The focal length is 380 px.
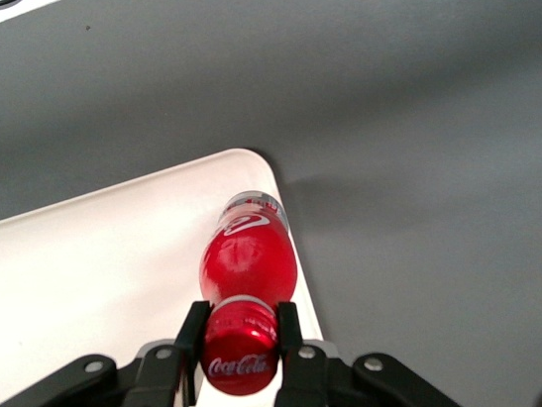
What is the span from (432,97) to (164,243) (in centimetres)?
29.5

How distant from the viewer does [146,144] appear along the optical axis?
36.6cm

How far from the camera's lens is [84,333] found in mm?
390

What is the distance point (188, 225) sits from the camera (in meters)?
0.375

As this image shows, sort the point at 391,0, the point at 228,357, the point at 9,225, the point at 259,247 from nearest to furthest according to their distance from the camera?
the point at 228,357
the point at 259,247
the point at 391,0
the point at 9,225

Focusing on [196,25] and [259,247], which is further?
[196,25]

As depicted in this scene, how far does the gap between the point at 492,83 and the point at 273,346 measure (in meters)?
0.356

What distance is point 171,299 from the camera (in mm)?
385

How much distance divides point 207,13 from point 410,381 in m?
0.351

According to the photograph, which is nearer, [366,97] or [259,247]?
[259,247]

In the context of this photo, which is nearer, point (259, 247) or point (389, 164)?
point (259, 247)

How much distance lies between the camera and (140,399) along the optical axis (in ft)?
0.273

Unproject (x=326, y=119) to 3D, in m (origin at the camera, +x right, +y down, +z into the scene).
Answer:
(0.053, -0.081, 0.365)

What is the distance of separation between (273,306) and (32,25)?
1.206 feet

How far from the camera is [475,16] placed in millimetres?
353

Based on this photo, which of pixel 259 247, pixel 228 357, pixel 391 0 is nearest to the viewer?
pixel 228 357

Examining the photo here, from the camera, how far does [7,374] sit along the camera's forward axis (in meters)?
0.396

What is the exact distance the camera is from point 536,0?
35.2 centimetres

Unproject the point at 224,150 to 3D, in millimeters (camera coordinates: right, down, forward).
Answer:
(-45, -52, 368)

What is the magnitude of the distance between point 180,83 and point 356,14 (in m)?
0.177

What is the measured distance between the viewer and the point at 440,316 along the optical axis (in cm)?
39.3

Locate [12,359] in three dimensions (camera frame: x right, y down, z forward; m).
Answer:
(-0.270, 0.163, 0.393)

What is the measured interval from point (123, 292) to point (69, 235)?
0.257 feet
